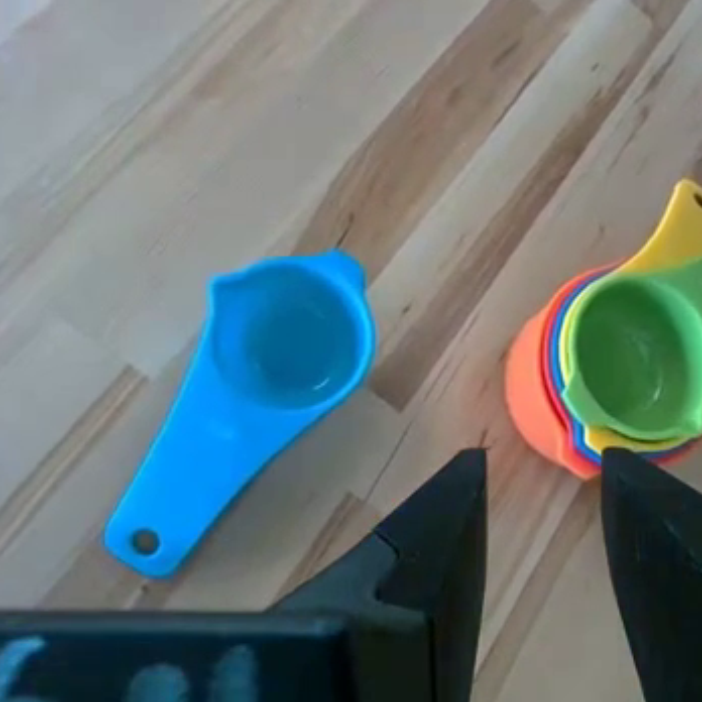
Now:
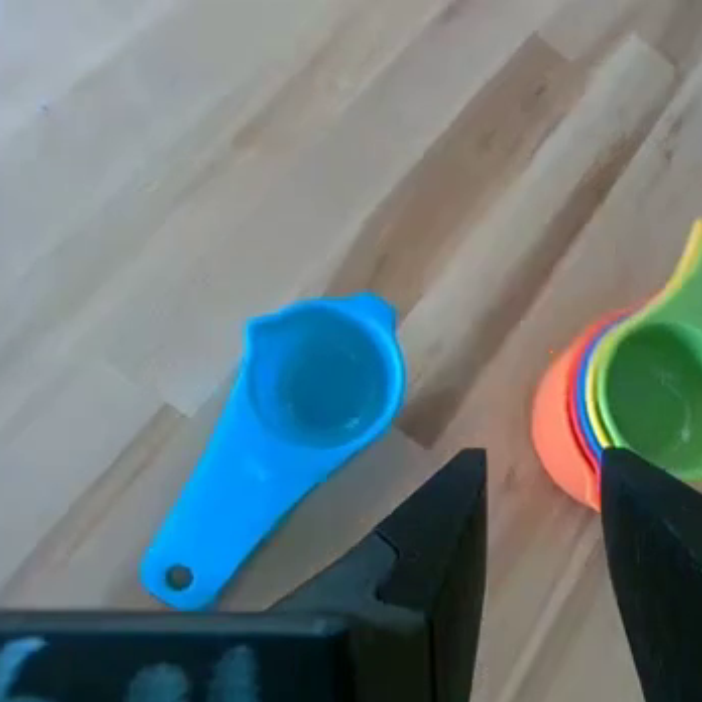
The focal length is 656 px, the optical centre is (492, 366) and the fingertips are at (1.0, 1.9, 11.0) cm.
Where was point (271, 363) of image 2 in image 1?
[236, 323]
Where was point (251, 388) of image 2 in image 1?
[215, 349]
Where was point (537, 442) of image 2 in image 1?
[510, 403]
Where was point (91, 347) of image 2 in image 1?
[47, 307]
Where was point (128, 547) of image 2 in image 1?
[91, 512]
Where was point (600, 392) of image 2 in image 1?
[572, 351]
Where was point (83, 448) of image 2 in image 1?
[42, 412]
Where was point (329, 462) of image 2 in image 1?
[297, 425]
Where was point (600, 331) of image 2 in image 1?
[574, 290]
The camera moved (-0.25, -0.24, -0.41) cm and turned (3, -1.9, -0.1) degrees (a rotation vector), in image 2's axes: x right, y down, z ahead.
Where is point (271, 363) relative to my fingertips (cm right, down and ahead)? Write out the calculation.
Match in image 1: (236, 323)
Lens distortion: small
Without the rotation = (236, 323) rotated by (-3, 1.9, 0.1) degrees = (261, 357)
Shift in x = 261 - 271 = -10 px
Pixels from centre = 261 - 492 = -231 px
Depth = (focal length · move right - pixels from centre · move ahead) / shift = (656 · (-0.25) - (-231) · (-0.41)) / (-10) = (-164 - 94.71) / (-10) = -258.71 / (-10) = 25.9 cm
Right of the camera = (x - centre x) · depth / focal length = (271 - 492) · 25.9 / 656 = -8.7 cm
Down from the camera = (y - centre y) · depth / focal length = (363 - 366) · 25.9 / 656 = -0.1 cm
From the fingertips = (right, down, depth) - fingertips = (-8.7, -0.1, 25.9) - (1.0, 1.9, 11.0) = (-9.7, -2.0, 14.9) cm
Would the fingertips close on that exact spot? no
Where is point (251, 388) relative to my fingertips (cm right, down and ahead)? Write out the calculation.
Match in image 1: (215, 349)
Lens distortion: small
Without the rotation = (215, 349) rotated by (-3, 1.9, 0.1) degrees = (240, 383)
Shift in x = 240 - 251 = -11 px
Pixels from centre = 240 - 492 = -252 px
Depth = (focal length · move right - pixels from centre · move ahead) / shift = (656 · (-0.25) - (-252) · (-0.41)) / (-11) = (-164 - 103.32) / (-11) = -267.32 / (-11) = 24.3 cm
Right of the camera = (x - centre x) · depth / focal length = (251 - 492) · 24.3 / 656 = -8.9 cm
Down from the camera = (y - centre y) · depth / focal length = (388 - 366) · 24.3 / 656 = 0.8 cm
From the fingertips = (right, down, depth) - fingertips = (-8.9, 0.8, 24.3) - (1.0, 1.9, 11.0) = (-9.9, -1.1, 13.3) cm
Would the fingertips close on that exact spot? no
